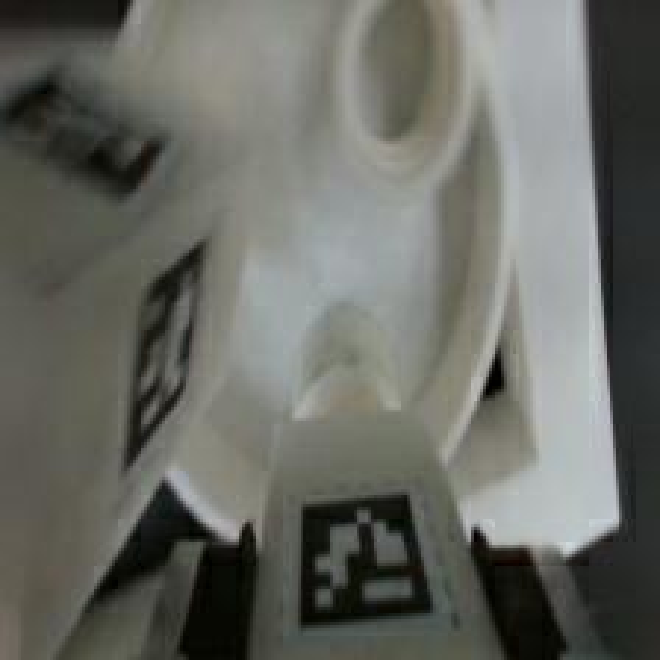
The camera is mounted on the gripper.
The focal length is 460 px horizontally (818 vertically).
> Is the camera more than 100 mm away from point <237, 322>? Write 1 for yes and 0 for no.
1
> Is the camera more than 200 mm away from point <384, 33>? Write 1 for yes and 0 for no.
0
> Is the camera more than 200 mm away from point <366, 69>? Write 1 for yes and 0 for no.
0
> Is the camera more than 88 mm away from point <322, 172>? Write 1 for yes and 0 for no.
1
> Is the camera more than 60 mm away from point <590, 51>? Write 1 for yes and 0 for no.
1
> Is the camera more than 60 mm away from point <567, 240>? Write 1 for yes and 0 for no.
1
